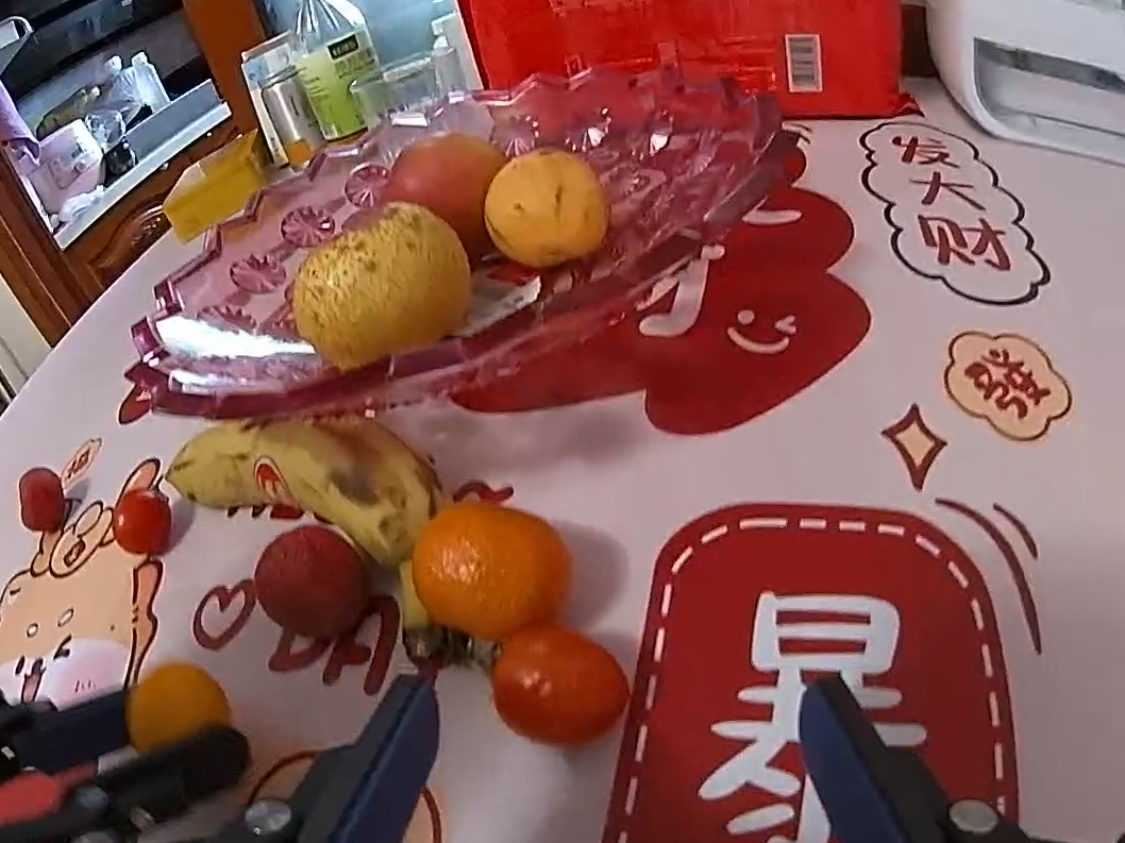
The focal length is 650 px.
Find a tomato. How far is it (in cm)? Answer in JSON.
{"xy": [558, 685], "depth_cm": 13.8}
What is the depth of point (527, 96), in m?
0.299
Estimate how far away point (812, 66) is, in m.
0.329
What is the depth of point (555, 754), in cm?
15.1
